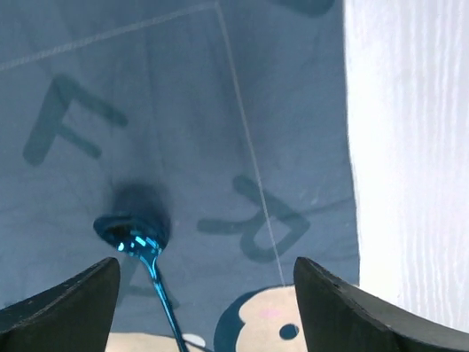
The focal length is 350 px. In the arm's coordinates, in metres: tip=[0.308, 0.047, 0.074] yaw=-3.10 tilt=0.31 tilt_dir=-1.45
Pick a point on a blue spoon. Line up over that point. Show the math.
Blue spoon: pixel (128, 234)
Spot straight below the gripper: (209, 196)
Gap right in the picture ≈ -0.045 m
Gap up in the picture ≈ -0.015 m
Picture right, in the arm's axes = (cos(yaw), sin(yaw)) = (cos(-3.10), sin(-3.10)) = (-0.999, -0.042)
Picture up, in the arm's axes = (-sin(yaw), cos(yaw)) = (0.042, -0.999)
Move = gap right × picture right + gap up × picture up = -0.045 × (-0.999, -0.042) + (-0.015) × (0.042, -0.999) = (0.044, 0.017) m
New position = tip + move = (0.308, 0.047) + (0.044, 0.017) = (0.352, 0.064) m
Distance to move = √(0.044² + 0.017²) = 0.047 m
Lined up to begin with (within 0.02 m)? 0.047 ≥ 0.02, so no
